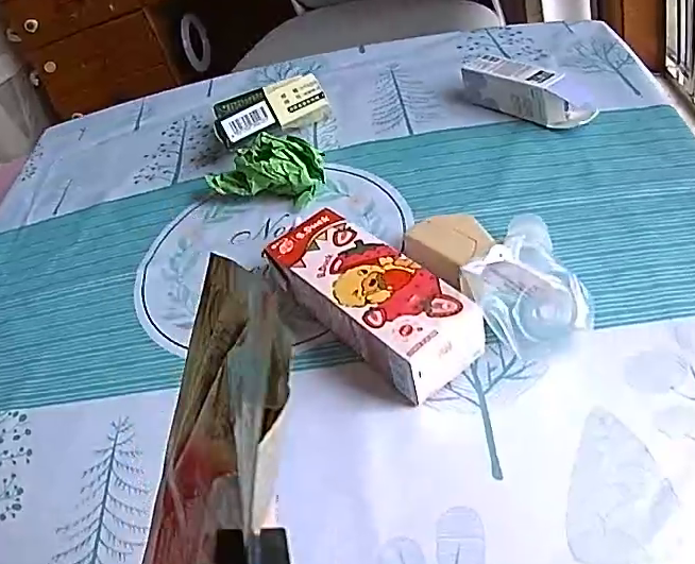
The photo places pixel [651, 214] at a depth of 16.1 inches.
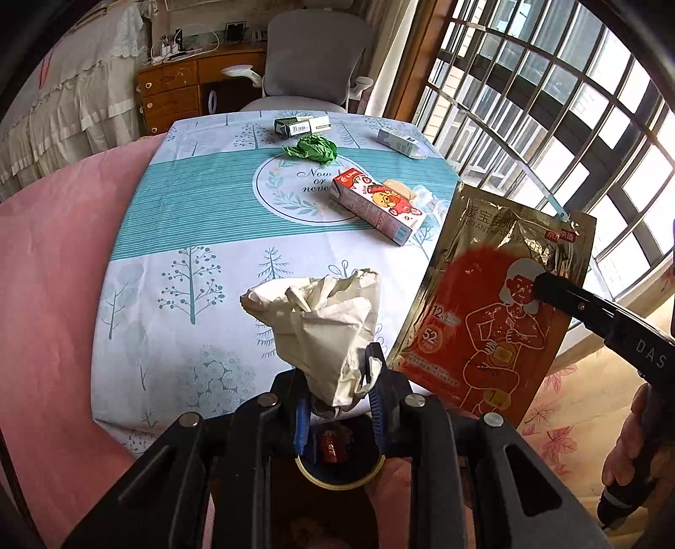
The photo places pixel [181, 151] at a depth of 15.6 inches.
